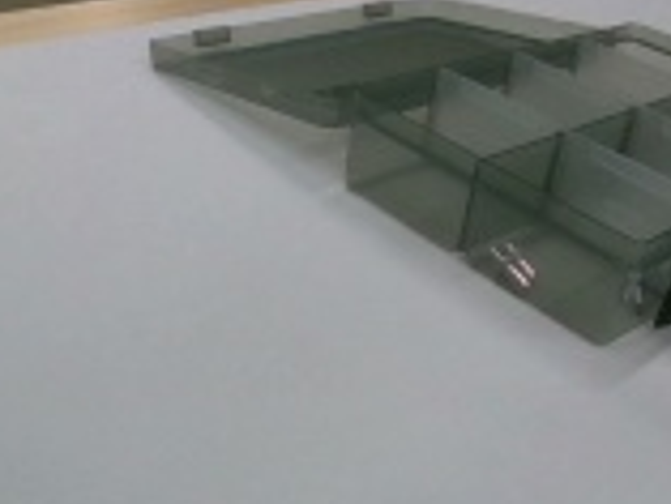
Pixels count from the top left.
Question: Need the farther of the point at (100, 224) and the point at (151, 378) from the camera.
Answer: the point at (100, 224)

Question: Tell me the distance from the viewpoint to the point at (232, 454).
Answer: about 24.0 cm

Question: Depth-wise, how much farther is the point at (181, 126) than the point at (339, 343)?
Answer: about 11.5 cm

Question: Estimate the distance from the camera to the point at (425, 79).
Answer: about 37.4 cm

